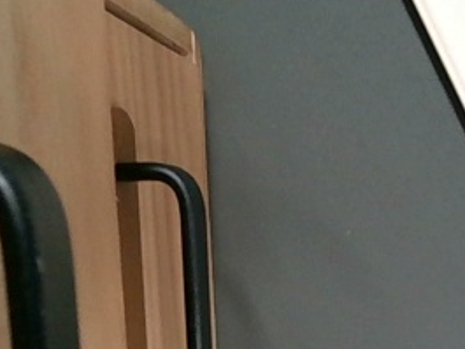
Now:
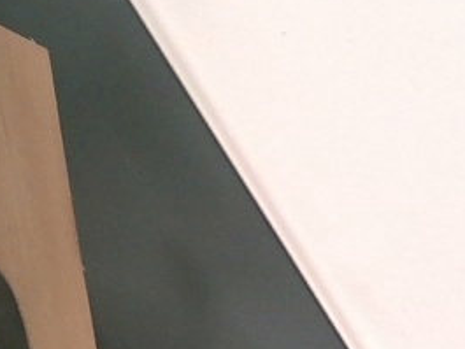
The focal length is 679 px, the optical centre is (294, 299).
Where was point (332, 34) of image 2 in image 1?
out of view
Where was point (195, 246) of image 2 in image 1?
[403, 186]
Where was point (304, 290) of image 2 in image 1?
out of view
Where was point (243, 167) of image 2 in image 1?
out of view
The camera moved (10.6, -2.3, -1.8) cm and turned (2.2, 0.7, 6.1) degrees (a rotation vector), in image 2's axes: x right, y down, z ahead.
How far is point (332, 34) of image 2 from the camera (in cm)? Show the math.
Match in image 1: out of view, so can't triangulate
Depth by eye ≈ 36.3 cm
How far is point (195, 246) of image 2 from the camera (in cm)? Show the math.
Match in image 1: (403, 186)
Lens distortion: small
Corrected for the turn = (403, 186) rotated by (-2.2, -0.7, -6.1) degrees = (383, 202)
Disparity in x = 383 − 195 = 188 px
Pixels from centre = 383 − 294 = 89 px
Depth = (focal length × move right − pixels from centre × move ahead) / disparity = (679 × 10.6 − 89 × (-1.8)) / 188 = (7197.4 − (-160.2)) / 188 = 7357.6 / 188 = 39.1 cm
